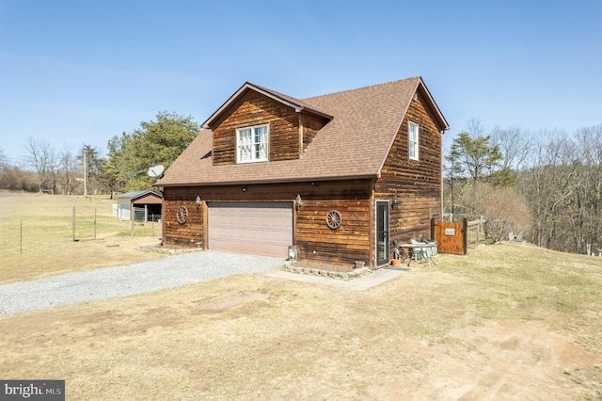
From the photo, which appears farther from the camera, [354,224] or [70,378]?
[354,224]

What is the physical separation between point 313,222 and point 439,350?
7715 mm

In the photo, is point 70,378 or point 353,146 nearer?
point 70,378

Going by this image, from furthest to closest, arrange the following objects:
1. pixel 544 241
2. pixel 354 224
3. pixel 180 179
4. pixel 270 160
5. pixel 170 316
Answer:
pixel 544 241 → pixel 180 179 → pixel 270 160 → pixel 354 224 → pixel 170 316

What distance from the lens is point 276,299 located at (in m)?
8.34

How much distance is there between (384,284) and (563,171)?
122 ft

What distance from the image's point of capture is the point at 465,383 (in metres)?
4.48

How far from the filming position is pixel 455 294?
8969 mm

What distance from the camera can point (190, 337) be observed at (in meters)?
5.97

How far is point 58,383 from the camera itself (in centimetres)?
437

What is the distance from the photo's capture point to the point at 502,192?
2566 cm

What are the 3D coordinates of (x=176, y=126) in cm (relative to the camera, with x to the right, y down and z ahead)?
(-1605, -951, 4306)

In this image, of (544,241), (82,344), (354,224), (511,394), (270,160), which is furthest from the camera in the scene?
(544,241)

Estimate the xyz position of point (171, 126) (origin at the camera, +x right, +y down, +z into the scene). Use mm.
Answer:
(-16462, -9398, 42562)

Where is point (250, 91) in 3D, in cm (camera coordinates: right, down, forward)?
(-230, -496, 1526)

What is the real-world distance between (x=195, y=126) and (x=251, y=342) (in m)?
43.5

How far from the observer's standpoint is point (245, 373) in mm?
4703

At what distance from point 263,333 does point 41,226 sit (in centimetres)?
3242

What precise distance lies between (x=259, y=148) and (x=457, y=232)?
32.0 feet

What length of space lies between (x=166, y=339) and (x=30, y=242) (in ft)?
65.7

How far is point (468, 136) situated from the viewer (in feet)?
136

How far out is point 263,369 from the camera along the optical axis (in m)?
4.82

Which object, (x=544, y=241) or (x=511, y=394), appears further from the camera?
(x=544, y=241)
